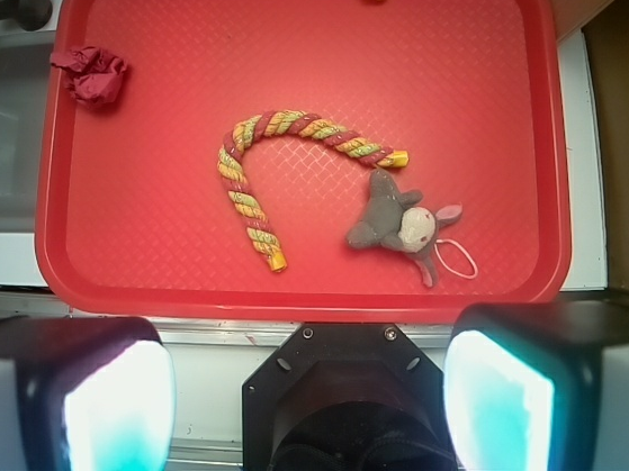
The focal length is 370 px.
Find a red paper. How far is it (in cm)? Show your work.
Position in the image: (93, 71)
Opposite edges: (51, 55), (118, 88)
Size in pixels = sqrt((118 - 51)^2 + (88 - 55)^2) = 75 px
Real size ≈ 5.4 cm
Distance = focal length * real size / size in pixels = 370 * 5.4 / 75 = 26.6 cm
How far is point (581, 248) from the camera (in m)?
0.286
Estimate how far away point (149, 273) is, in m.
0.293
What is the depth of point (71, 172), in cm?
30.4
